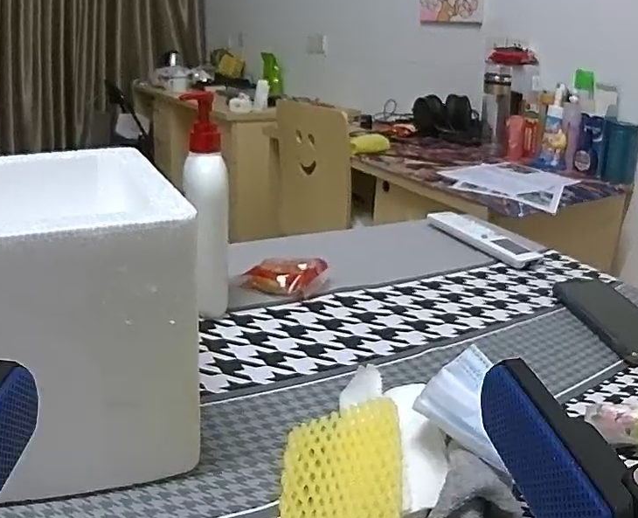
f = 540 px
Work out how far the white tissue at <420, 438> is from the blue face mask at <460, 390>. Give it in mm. 58
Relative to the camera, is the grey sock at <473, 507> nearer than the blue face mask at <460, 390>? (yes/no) Yes.
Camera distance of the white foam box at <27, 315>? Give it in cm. 22
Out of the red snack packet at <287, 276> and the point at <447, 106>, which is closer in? red snack packet at <287, 276>
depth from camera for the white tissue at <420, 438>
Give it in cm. 32
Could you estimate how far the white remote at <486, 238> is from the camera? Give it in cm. 68
